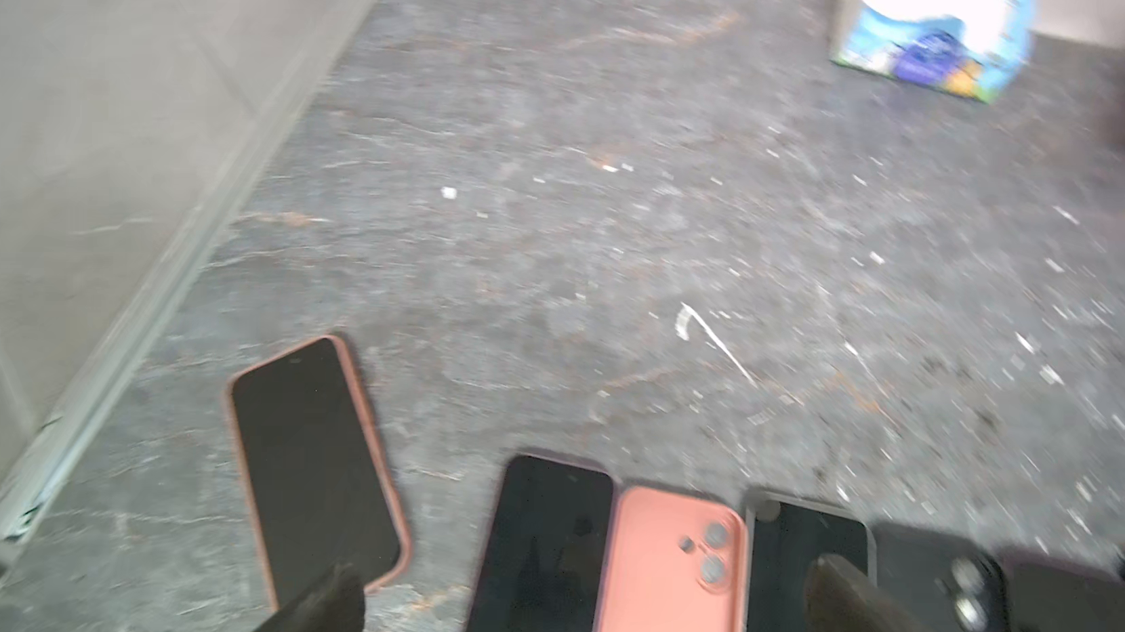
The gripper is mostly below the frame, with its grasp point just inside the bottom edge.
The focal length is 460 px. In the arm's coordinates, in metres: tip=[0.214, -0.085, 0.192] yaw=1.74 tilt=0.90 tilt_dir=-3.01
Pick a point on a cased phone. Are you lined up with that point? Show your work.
Cased phone: at (316, 462)
Going straight down, the gripper lands at: (565, 573)
Error right in the image ≈ -0.150 m
Error up in the image ≈ 0.057 m
Image right, in the arm's axes = (cos(yaw), sin(yaw)) = (cos(1.74), sin(1.74)) = (-0.168, 0.986)
Image up, in the arm's axes = (-sin(yaw), cos(yaw)) = (-0.986, -0.168)
Move = error right × image right + error up × image up = -0.150 × (-0.168, 0.986) + 0.057 × (-0.986, -0.168) = (-0.031, -0.157) m
Goal = tip + move = (0.214, -0.085) + (-0.031, -0.157) = (0.183, -0.242) m
Distance to move = √((-0.031)² + (-0.157)²) = 0.160 m
Lined up (within 0.02 m)? 0.160 ≥ 0.02, so no
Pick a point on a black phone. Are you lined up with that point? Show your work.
Black phone: at (527, 603)
Going straight down, the gripper lands at: (565, 573)
Error right in the image ≈ -0.021 m
Error up in the image ≈ -0.014 m
Image right, in the arm's axes = (cos(yaw), sin(yaw)) = (cos(1.74), sin(1.74)) = (-0.168, 0.986)
Image up, in the arm's axes = (-sin(yaw), cos(yaw)) = (-0.986, -0.168)
Move = error right × image right + error up × image up = -0.021 × (-0.168, 0.986) + (-0.014) × (-0.986, -0.168) = (0.017, -0.018) m
Goal = tip + move = (0.214, -0.085) + (0.017, -0.018) = (0.231, -0.103) m
Distance to move = √(0.017² + (-0.018)²) = 0.025 m
Lined up (within 0.02 m)? 0.025 ≥ 0.02, so no
